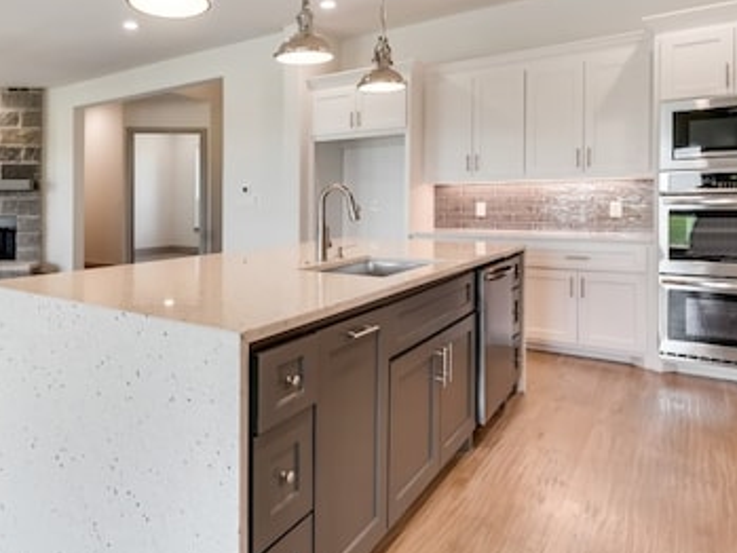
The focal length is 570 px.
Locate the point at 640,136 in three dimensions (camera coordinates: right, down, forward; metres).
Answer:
(1.83, -1.01, 4.35)

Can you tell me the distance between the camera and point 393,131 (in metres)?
4.82

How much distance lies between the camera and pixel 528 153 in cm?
467

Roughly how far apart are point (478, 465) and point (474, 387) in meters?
0.33

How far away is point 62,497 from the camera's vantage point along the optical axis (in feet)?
5.11

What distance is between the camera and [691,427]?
3.41m

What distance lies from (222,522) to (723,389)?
3669 millimetres

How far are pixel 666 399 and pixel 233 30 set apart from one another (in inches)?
172

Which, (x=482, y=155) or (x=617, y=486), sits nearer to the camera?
(x=617, y=486)

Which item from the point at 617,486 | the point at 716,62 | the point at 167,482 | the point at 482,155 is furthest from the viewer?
the point at 482,155

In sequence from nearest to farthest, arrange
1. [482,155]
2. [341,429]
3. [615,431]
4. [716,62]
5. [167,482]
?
[167,482] → [341,429] → [615,431] → [716,62] → [482,155]

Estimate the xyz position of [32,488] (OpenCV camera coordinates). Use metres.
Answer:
(-1.01, 0.63, 1.63)

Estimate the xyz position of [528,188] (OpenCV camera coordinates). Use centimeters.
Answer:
(125, -75, 500)

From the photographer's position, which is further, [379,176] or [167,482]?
[379,176]

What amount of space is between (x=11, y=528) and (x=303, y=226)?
374 cm

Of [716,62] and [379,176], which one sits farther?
[379,176]

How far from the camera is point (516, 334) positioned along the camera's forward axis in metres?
3.56

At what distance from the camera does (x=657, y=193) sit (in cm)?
420

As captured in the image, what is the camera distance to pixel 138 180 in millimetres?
9837

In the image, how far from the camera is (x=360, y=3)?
179 inches

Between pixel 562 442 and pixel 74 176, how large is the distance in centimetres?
679

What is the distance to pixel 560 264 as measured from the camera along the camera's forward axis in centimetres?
456

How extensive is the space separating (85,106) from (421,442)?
6.90m
